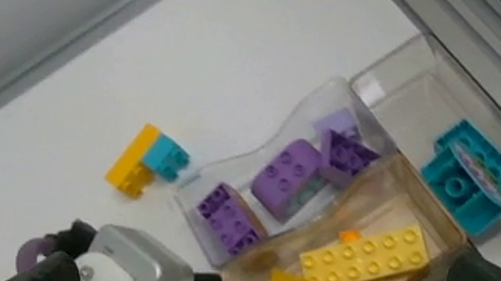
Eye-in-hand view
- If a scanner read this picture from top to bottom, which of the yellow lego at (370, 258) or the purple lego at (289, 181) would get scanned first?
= the purple lego
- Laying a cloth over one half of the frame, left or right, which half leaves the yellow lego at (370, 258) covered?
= right
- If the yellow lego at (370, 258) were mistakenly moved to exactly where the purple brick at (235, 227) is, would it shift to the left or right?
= left
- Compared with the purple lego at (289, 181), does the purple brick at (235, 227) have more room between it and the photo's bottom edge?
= no
